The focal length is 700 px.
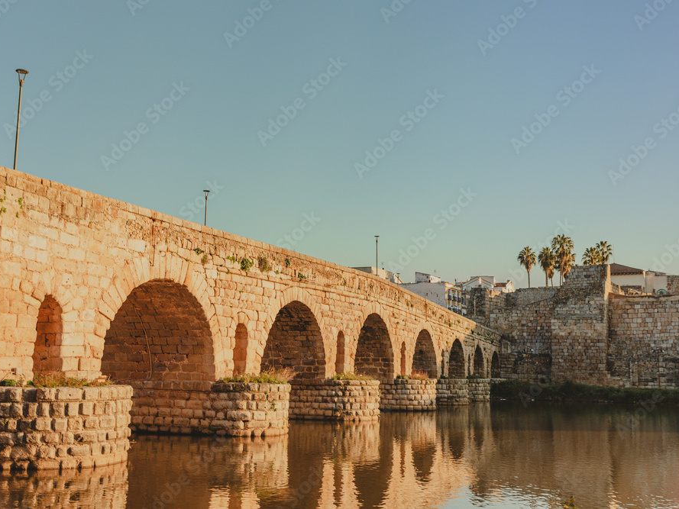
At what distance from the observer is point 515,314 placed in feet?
158

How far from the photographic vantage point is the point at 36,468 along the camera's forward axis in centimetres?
1008

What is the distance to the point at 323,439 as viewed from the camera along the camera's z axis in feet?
52.5

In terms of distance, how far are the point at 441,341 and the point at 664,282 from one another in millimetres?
33467

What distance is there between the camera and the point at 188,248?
47.3 ft

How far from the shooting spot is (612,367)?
41.9m

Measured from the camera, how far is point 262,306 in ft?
55.1

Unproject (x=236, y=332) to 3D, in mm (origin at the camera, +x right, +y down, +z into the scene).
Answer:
(-2368, 1790, 16179)

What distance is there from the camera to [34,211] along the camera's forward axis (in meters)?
10.8

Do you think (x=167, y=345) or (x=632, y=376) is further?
(x=632, y=376)

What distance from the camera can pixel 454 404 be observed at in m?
31.2

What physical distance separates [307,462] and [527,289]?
46561 millimetres

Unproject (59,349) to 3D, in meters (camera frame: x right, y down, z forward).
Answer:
(-4.45, 1.50, 11.21)

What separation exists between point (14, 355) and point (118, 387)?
5.70 ft

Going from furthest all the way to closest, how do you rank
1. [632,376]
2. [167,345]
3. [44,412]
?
1. [632,376]
2. [167,345]
3. [44,412]

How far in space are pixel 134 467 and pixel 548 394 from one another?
31290 millimetres

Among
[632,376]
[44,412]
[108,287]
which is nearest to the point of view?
[44,412]

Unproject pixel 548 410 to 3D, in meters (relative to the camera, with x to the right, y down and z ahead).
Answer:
(8.99, 6.70, 30.14)

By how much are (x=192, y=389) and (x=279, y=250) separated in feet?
14.3

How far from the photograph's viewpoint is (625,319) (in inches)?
1672

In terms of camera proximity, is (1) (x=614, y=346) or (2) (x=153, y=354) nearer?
(2) (x=153, y=354)

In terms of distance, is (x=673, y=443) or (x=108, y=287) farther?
(x=673, y=443)

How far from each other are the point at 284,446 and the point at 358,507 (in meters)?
5.66
